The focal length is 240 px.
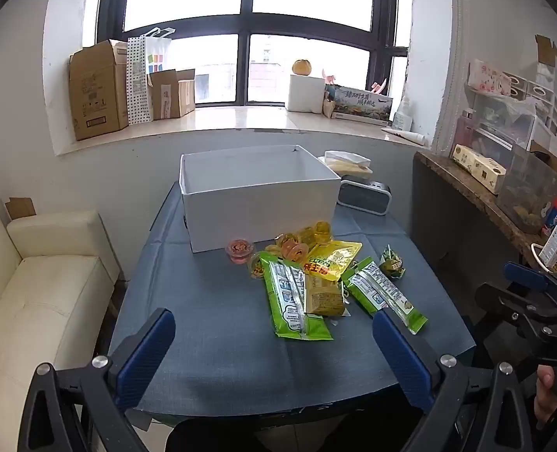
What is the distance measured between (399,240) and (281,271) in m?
0.31

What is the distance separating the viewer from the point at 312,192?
1.400 feet

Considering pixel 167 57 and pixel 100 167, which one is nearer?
pixel 100 167

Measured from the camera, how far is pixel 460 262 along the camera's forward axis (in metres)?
1.17

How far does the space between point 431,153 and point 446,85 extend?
0.976 ft

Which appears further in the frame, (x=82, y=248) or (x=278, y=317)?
(x=82, y=248)

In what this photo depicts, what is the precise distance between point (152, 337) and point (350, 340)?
285mm

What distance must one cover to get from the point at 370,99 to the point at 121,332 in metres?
1.19

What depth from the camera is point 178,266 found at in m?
0.39

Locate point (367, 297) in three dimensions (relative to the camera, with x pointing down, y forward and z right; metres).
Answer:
(0.105, 0.327, 0.133)

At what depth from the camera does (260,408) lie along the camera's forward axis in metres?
0.21

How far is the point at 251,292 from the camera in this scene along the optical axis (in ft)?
1.17

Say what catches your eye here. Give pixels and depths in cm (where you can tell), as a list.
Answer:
- small tan packet [324, 300]: 29.4 cm
- blue-covered tabletop [218, 345]: 27.8 cm
- white box [259, 201]: 39.8 cm
- cream sofa [35, 294]
- yellow packet [331, 261]: 38.6 cm

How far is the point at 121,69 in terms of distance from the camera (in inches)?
24.75

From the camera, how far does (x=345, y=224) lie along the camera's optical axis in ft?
1.71

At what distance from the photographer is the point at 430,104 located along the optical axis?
729mm

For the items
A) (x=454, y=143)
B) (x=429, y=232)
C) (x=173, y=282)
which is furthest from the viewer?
(x=429, y=232)

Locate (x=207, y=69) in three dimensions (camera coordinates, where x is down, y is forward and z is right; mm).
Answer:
(-806, 1000, -354)
